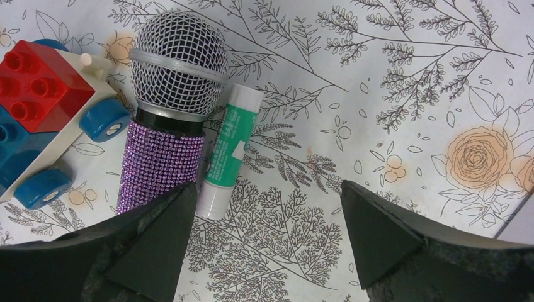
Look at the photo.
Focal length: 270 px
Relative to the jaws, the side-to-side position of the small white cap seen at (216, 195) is three centimetres to the left.
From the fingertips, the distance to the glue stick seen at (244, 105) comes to five centimetres.
